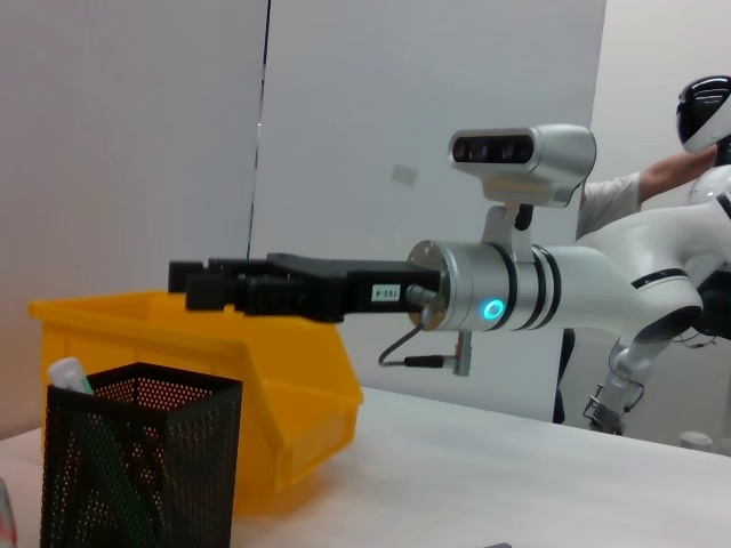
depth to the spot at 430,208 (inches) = 33
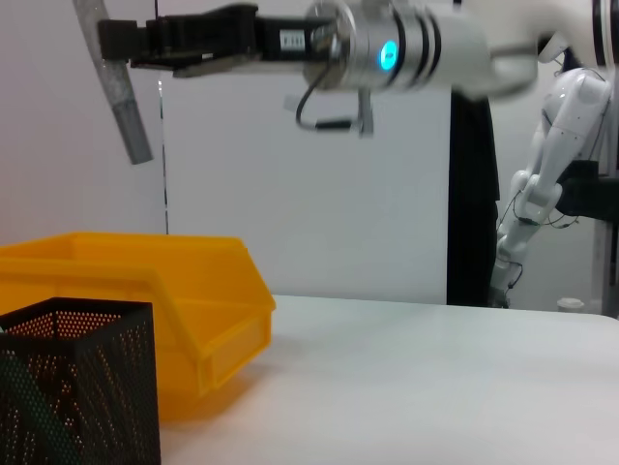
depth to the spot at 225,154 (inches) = 33
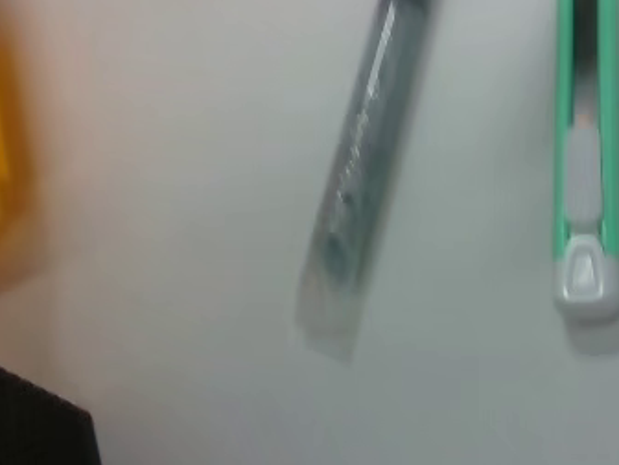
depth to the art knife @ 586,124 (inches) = 12
